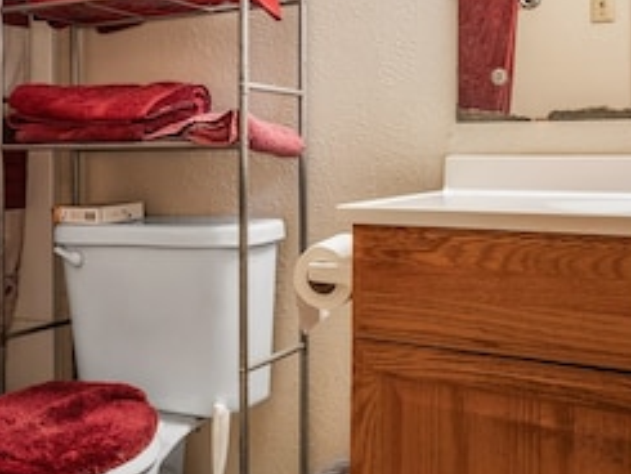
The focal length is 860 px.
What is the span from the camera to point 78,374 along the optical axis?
1.66 m

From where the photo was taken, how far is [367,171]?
64.8 inches

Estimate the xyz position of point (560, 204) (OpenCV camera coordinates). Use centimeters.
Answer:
(34, -5, 128)

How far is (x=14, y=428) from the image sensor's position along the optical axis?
131cm

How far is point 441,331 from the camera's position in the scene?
1128 mm

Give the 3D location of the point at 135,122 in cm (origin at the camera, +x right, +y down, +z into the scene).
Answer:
(-32, -20, 147)

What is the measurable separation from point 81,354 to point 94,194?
0.41 meters

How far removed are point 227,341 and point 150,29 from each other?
27.9 inches

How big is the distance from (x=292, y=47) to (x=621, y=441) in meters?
0.95

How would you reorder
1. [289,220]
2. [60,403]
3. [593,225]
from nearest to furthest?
[593,225], [60,403], [289,220]

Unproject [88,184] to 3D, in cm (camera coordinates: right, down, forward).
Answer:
(-51, -12, 190)

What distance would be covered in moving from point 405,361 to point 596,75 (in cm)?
65

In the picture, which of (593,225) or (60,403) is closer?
(593,225)

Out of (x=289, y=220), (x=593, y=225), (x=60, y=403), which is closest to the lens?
(x=593, y=225)

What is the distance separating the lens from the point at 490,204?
4.20 feet

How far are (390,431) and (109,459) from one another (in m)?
0.41

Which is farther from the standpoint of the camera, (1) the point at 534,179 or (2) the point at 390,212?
(1) the point at 534,179

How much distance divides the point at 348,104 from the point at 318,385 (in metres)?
0.55

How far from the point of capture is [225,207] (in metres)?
1.77

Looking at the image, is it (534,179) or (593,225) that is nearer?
(593,225)

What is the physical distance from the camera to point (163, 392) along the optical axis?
158cm

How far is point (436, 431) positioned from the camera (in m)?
1.14

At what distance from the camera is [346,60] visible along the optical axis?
164 centimetres
